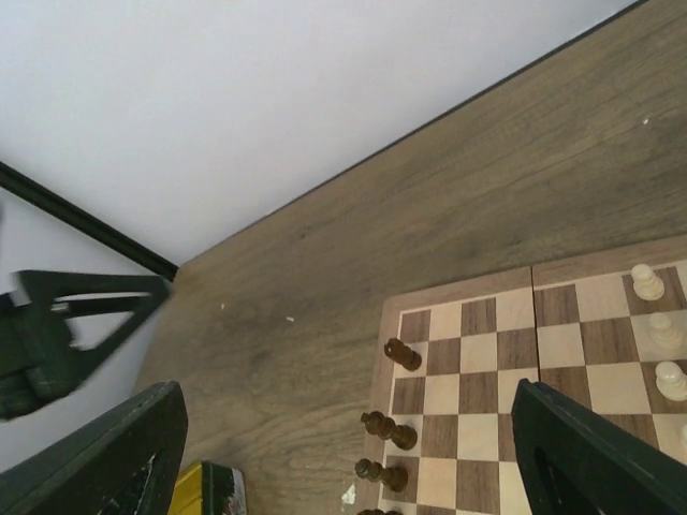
Prompt: As seen in the photo, which lies farther from the camera: the spot at (618, 372) or the spot at (654, 156)?
Options: the spot at (654, 156) | the spot at (618, 372)
Response: the spot at (654, 156)

Prompt: I want to know how far the spot at (654, 156) is from the spot at (122, 304).
Options: 16.9 cm | 66.3 cm | 26.7 cm | 42.0 cm
Response: 42.0 cm

Prompt: Less than 24 cm from the camera: is that where the spot at (535, 269) is?
Options: Yes | No
Response: No

Prompt: The spot at (501, 225) — depth?
Options: 76.1 cm | 40.5 cm | 11.4 cm | 21.5 cm
Response: 40.5 cm

Prompt: So how far is the spot at (618, 372) from the spot at (412, 500)?
Options: 4.0 cm | 8.1 cm | 16.3 cm | 32.6 cm
Response: 16.3 cm

Prompt: Work out how much farther the spot at (122, 304) lies from the camera than the spot at (177, 446) does.
Options: 10.2 cm | 6.0 cm | 3.6 cm | 17.2 cm
Response: 17.2 cm

Prompt: How much is the distance from the spot at (535, 269) to the spot at (501, 225)?
Options: 29.7 cm | 8.7 cm | 16.1 cm | 4.7 cm
Response: 8.7 cm

